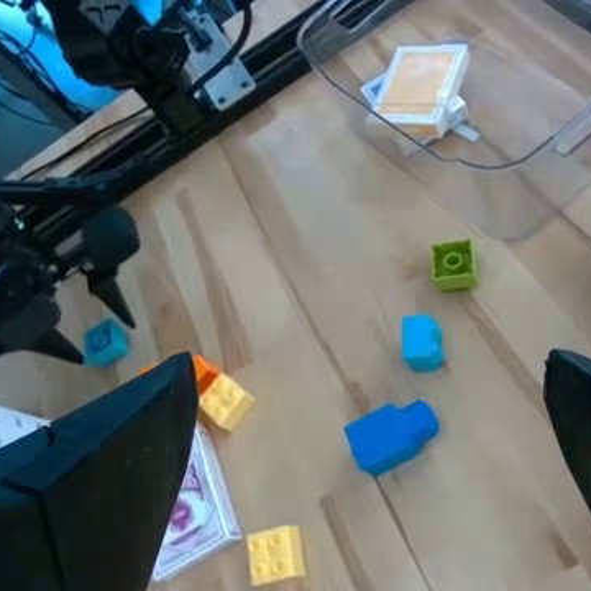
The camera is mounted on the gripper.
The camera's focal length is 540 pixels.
(1) Hit the small blue block seen at (104, 337) from its right side, as seen in the image: would it move toward the picture's middle?
Solution: no
(2) For someone opposite the camera, to bring the yellow block seen at (276, 550) closer to the small blue block seen at (104, 337), should I say move it to your left or right?
Solution: right
(3) Which has less clearance from the photo's bottom edge, the small blue block seen at (104, 337) or the yellow block seen at (276, 550)?
Solution: the yellow block
